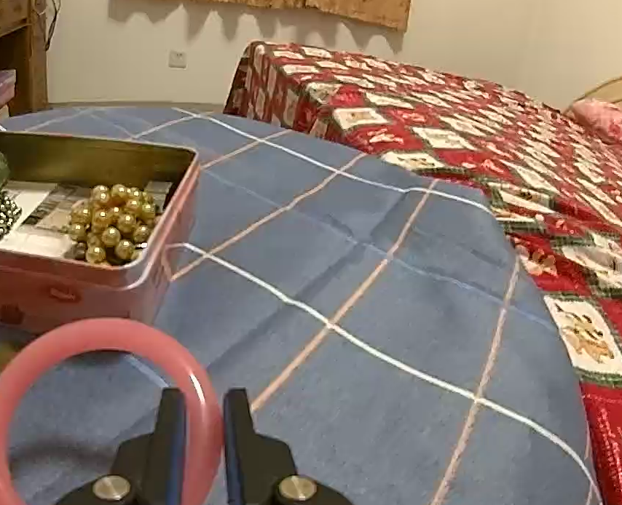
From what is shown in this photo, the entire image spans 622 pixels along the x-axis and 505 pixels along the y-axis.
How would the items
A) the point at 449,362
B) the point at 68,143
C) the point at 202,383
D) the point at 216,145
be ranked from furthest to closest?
the point at 216,145, the point at 68,143, the point at 449,362, the point at 202,383

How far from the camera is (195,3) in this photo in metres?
1.92

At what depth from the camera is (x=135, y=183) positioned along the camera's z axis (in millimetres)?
304

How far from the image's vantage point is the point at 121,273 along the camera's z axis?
16.9cm

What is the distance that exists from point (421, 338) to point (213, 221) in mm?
160

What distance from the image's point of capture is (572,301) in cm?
32.6

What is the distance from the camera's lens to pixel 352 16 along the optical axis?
2.10m

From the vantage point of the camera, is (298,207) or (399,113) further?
(399,113)

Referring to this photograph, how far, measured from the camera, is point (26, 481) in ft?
0.40

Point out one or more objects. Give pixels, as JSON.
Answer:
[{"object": "pink bangle", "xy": [32, 370]}]

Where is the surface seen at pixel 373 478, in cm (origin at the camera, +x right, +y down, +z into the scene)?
(2.9, 8.9, 16.4)

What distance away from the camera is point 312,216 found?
0.34 metres

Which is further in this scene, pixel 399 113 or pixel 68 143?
pixel 399 113

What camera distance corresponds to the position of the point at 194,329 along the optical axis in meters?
0.21

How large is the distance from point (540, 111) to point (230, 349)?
5.598 ft

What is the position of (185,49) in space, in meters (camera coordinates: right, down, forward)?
(-0.583, -1.052, 2.047)

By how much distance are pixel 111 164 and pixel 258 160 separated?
0.480ft

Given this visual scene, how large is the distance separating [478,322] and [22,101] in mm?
2007
